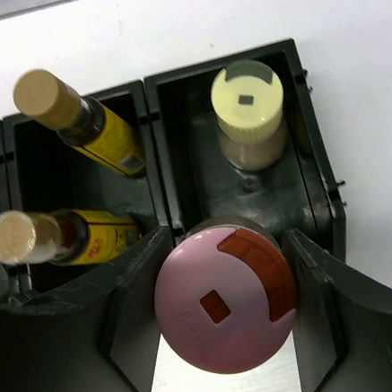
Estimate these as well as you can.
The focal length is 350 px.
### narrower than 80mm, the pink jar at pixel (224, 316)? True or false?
True

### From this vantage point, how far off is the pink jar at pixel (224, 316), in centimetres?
11.3cm

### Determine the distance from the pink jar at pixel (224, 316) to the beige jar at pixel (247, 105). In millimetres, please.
149mm

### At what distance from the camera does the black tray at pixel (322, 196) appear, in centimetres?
25.7cm

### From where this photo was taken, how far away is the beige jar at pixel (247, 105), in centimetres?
22.9cm

